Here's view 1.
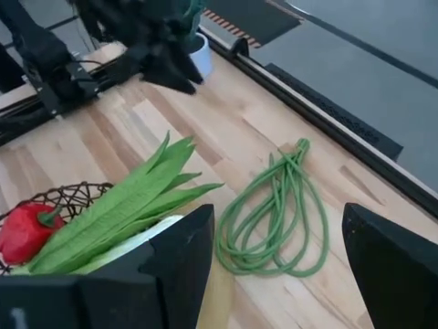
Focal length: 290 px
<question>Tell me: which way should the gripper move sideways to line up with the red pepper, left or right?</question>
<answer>Left</answer>
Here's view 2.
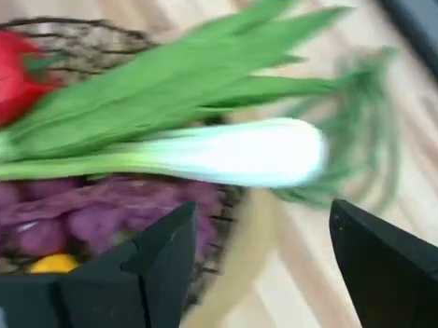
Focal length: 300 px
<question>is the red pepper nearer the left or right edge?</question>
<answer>Left</answer>
